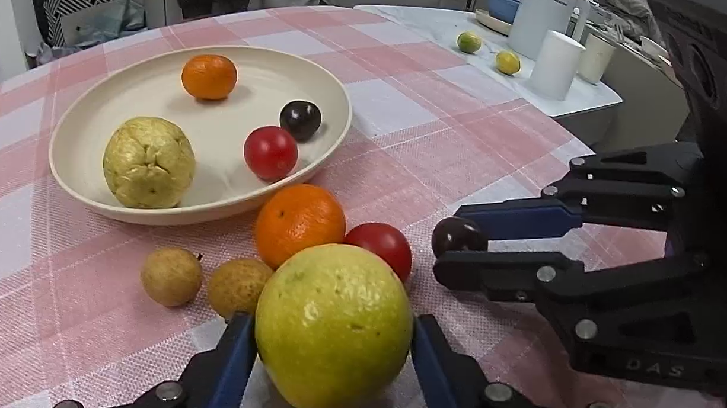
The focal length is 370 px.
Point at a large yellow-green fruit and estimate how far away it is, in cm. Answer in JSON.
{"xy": [335, 315], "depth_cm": 9.5}
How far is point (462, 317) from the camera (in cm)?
15.6
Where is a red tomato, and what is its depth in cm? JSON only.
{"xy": [384, 241], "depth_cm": 14.6}
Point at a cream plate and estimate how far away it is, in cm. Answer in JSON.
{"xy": [272, 77], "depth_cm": 27.0}
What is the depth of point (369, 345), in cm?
9.4
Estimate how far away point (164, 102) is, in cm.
24.4
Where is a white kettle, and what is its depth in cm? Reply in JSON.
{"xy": [545, 8], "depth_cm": 65.1}
